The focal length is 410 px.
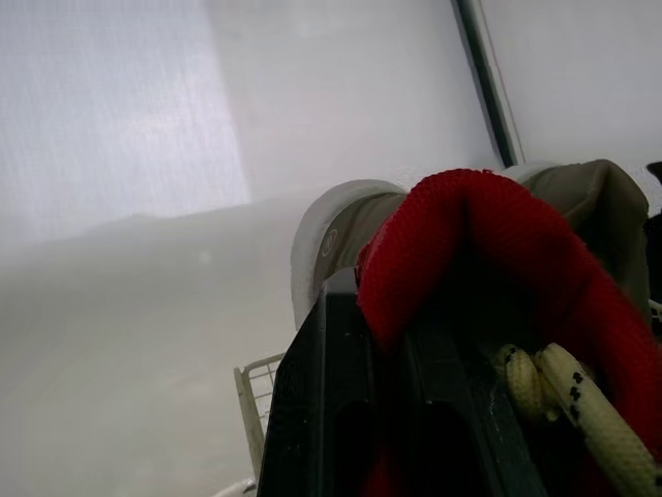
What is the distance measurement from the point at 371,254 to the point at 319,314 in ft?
0.044

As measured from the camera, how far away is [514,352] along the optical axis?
7.0 cm

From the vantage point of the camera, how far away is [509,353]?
0.070m

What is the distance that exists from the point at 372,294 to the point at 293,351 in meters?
0.015

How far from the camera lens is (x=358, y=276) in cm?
7.5

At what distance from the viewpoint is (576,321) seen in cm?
6.9

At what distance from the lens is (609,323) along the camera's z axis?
0.065 meters

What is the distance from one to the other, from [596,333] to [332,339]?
0.043m

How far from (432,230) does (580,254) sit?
2.6 cm

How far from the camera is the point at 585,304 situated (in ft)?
0.223

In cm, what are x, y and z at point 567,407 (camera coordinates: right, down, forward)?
(3.6, 2.4, 6.2)

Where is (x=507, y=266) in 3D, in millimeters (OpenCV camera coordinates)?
(30, 3, 70)

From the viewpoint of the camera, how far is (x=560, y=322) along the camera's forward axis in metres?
0.071

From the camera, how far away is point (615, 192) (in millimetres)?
180

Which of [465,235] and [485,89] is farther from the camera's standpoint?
[485,89]

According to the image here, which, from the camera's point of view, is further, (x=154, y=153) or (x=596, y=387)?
(x=154, y=153)

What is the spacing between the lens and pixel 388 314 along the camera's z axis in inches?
2.57

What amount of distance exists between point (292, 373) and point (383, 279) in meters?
0.020

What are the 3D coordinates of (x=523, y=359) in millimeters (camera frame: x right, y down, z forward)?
(31, 18, 67)

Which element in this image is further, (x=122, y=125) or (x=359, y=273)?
(x=122, y=125)
